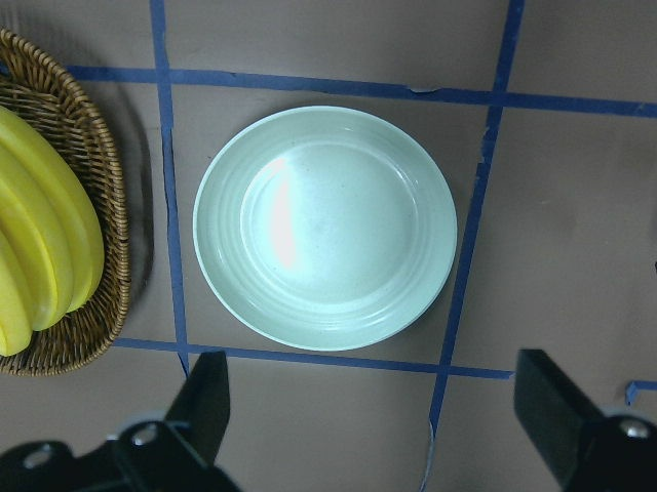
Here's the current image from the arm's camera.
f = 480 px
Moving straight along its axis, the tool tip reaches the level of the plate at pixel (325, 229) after twenty-two centimetres.
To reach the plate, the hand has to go left.
